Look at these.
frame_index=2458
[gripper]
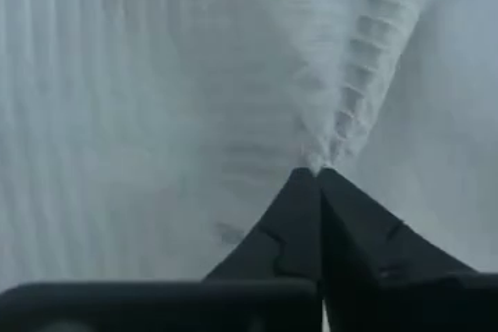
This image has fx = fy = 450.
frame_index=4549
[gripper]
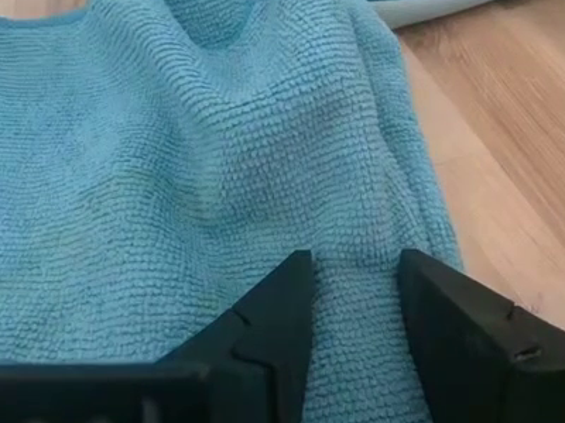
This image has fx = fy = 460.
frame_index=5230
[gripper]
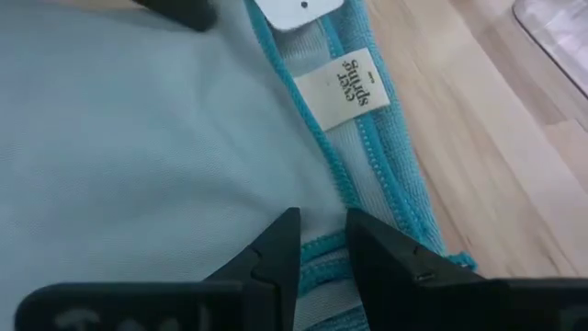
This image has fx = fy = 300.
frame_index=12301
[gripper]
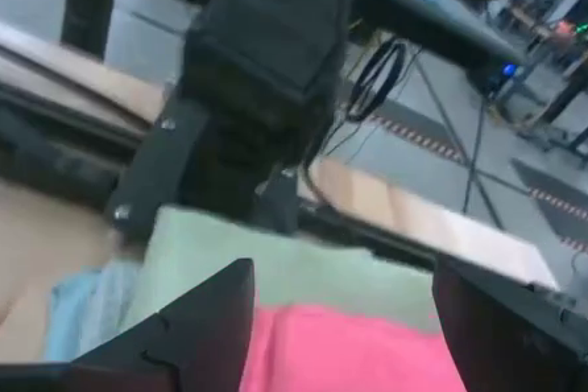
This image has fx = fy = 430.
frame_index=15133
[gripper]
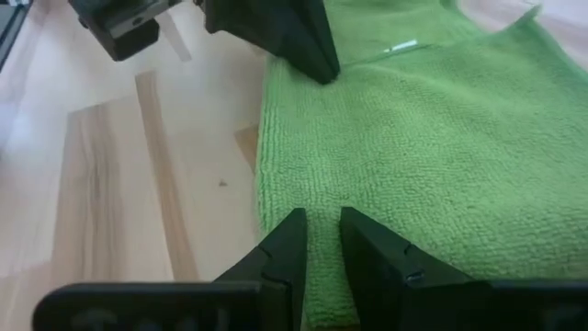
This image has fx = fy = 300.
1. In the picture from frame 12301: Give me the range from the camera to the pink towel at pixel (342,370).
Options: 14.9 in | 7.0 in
7.0 in
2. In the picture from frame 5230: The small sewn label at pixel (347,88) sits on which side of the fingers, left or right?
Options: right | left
right
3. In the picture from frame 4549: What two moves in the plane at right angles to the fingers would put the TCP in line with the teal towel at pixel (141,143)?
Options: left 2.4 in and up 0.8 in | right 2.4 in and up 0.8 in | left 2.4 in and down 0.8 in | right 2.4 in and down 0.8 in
left 2.4 in and up 0.8 in
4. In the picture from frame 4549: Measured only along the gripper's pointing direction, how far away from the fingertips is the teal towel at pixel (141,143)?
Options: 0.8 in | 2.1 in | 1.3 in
1.3 in
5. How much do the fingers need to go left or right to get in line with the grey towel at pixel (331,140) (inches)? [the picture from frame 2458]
right 0.5 in
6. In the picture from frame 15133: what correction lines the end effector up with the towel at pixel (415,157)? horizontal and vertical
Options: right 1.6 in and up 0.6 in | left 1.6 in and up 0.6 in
right 1.6 in and up 0.6 in
